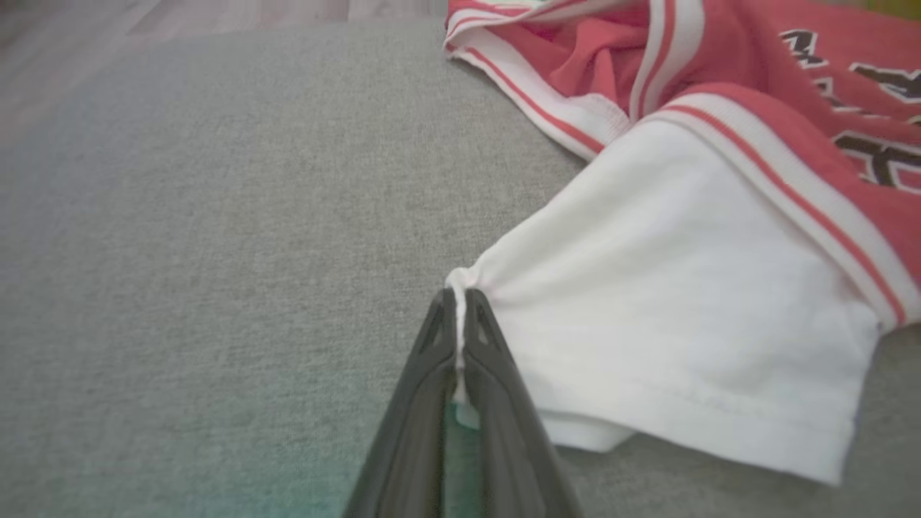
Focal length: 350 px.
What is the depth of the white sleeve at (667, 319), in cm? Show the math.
Real size ~ 8.9 cm
Opposite edges: (564, 189), (790, 472)
Size in pixels = sqrt((790 - 564)**2 + (472 - 189)**2) = 362 px
Depth = focal length * real size / size in pixels = 350 * 8.9 / 362 = 8.6 cm
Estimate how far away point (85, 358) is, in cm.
9.7
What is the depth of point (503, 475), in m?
0.058
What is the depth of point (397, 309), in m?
0.103
